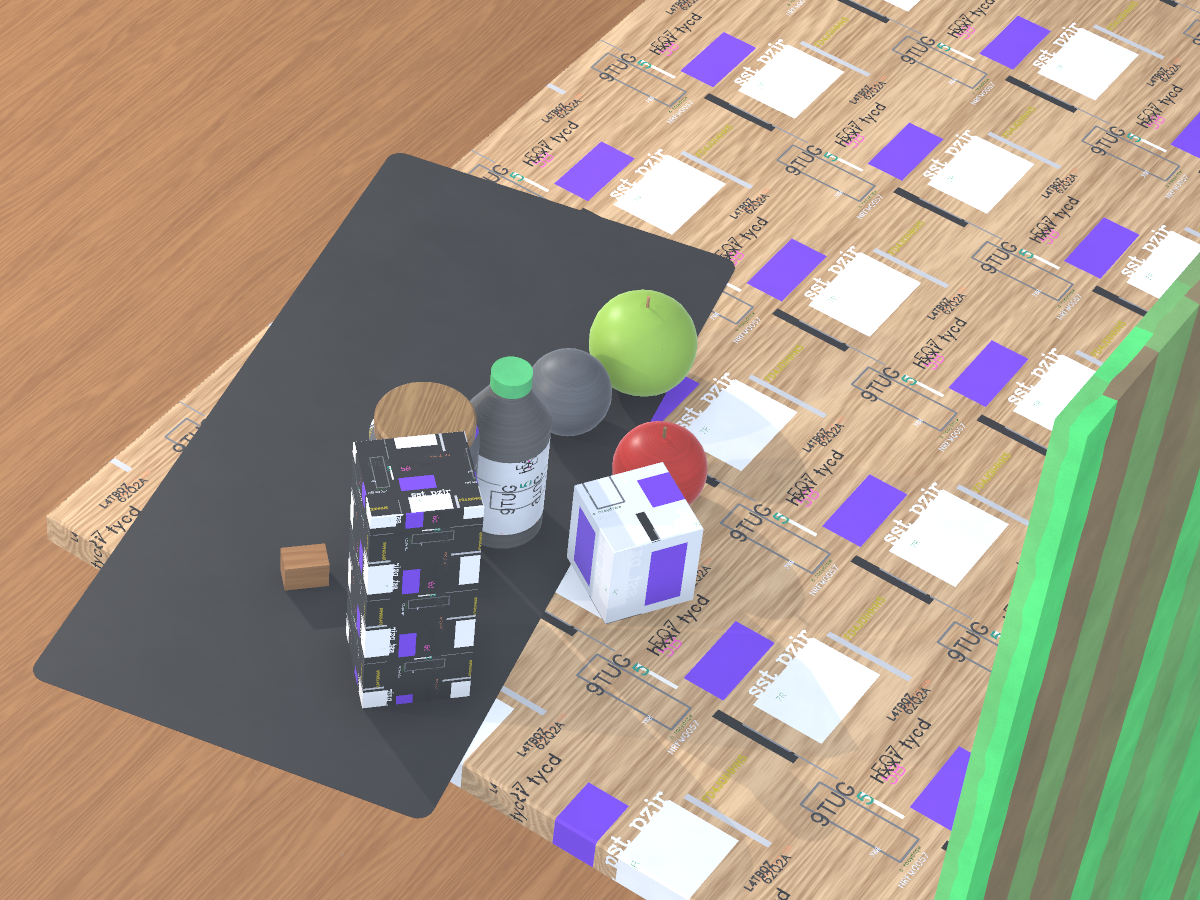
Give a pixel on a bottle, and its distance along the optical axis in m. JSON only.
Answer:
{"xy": [512, 454], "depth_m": 2.385}

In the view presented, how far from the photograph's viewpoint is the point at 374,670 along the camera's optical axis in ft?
7.59

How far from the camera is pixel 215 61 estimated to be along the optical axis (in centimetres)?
375.6

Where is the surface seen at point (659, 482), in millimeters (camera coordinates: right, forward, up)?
(43, 2408, -23)

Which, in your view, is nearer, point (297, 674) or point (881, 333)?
point (297, 674)

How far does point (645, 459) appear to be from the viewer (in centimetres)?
244.9

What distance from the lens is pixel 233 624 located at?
2.38 m

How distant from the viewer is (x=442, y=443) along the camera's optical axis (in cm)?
225.1

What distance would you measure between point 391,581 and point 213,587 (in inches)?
8.31

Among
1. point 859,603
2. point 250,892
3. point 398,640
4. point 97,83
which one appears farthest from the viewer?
point 97,83

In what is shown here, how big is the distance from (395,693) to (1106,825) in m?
0.51

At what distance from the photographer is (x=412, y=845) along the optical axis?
3.01m

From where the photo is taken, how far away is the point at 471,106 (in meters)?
3.74

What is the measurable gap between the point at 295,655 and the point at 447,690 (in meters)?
0.11

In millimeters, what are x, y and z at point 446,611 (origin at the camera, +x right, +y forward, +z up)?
(-105, 2283, -111)

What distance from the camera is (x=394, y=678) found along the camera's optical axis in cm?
232.3

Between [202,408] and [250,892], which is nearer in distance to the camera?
[202,408]

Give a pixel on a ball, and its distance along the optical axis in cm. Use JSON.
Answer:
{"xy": [572, 390], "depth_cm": 249.5}

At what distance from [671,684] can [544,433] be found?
201 mm
